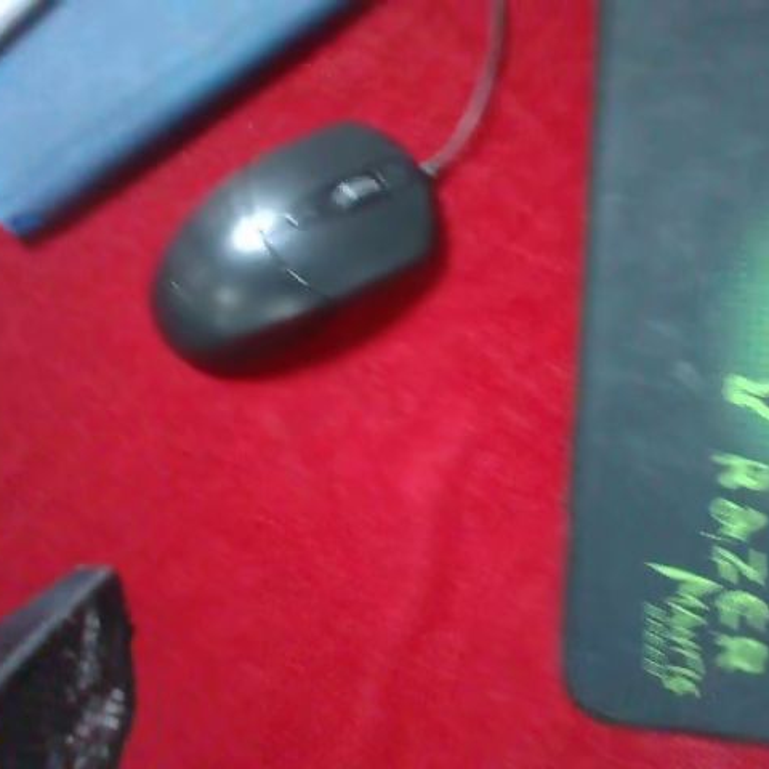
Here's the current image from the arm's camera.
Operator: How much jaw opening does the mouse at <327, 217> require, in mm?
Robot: I'd estimate 59 millimetres.
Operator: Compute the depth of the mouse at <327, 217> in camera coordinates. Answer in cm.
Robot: The mouse at <327, 217> sits about 33.7 centimetres away.
